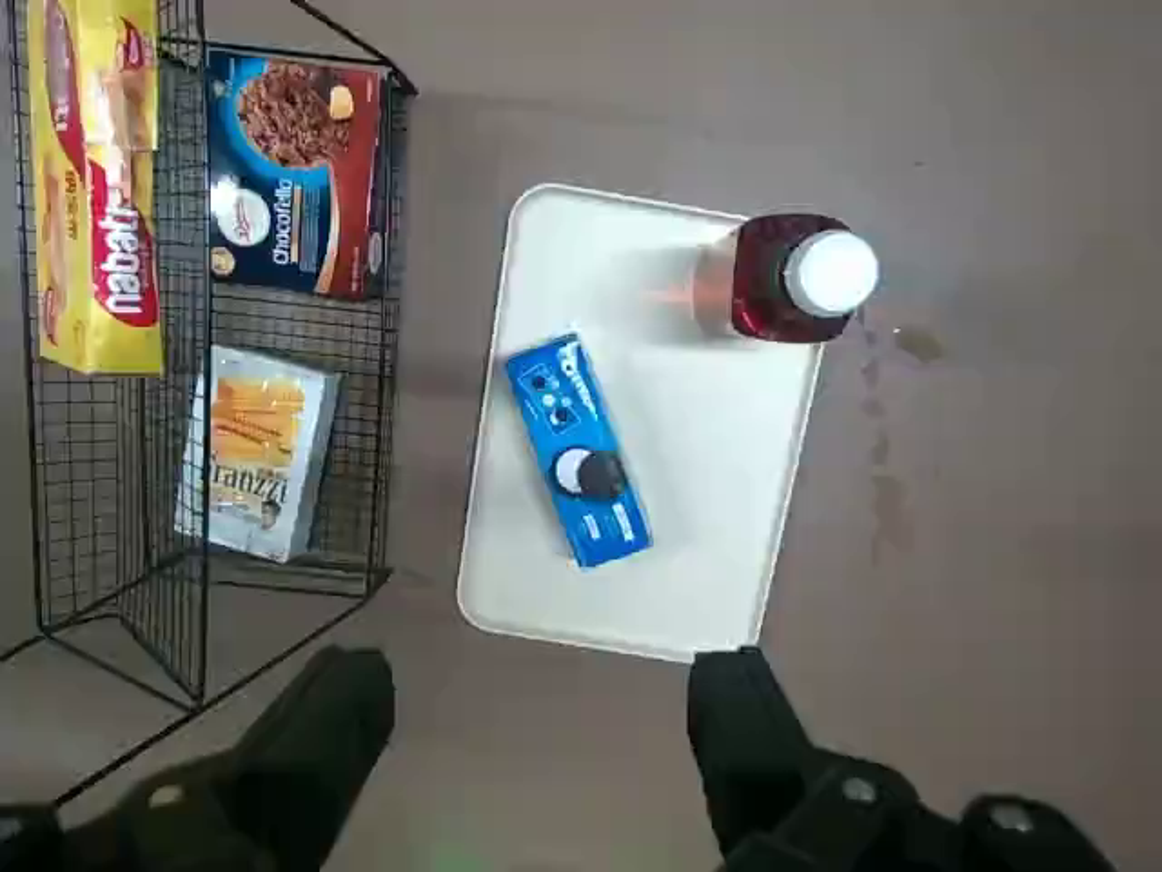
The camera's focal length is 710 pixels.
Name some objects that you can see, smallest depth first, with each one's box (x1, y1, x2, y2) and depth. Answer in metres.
1. red bottle: [730, 214, 879, 343]; 0.327 m
2. yellow wafer package: [27, 0, 163, 374]; 0.340 m
3. blue cereal box: [207, 49, 385, 300]; 0.497 m
4. blue cookie package: [505, 334, 652, 567]; 0.538 m
5. white tray: [458, 183, 821, 661]; 0.591 m
6. black wire rack: [0, 0, 416, 801]; 0.620 m

